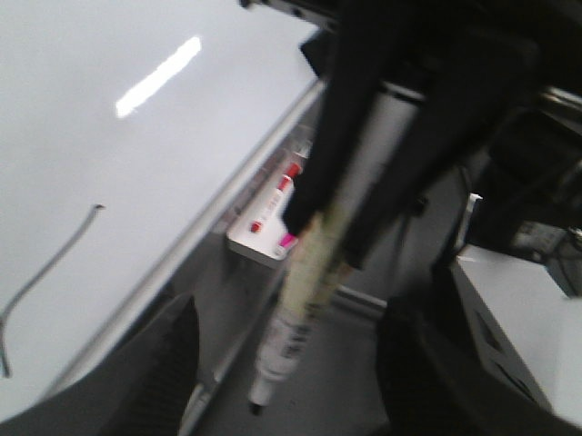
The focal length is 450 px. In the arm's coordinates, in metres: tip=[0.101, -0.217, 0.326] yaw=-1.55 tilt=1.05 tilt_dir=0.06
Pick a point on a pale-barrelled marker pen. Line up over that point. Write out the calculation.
Pale-barrelled marker pen: pixel (296, 319)
Spot straight below the gripper: (294, 380)
Offset right in the picture ≈ 0.000 m
Offset up in the picture ≈ 0.013 m
Picture right, in the arm's axes = (cos(yaw), sin(yaw)) = (cos(-1.55), sin(-1.55)) = (0.021, -1.000)
Picture up, in the arm's axes = (-sin(yaw), cos(yaw)) = (1.000, 0.021)
Move = offset right × picture right + offset up × picture up = 0.000 × (0.021, -1.000) + 0.013 × (1.000, 0.021) = (0.013, 0.000) m
New position = tip + move = (0.101, -0.217) + (0.013, 0.000) = (0.114, -0.217) m
Distance to move = √(0.013² + 0.000²) = 0.013 m
Lined up before moving (within 0.02 m)? 0.013 < 0.02, so yes
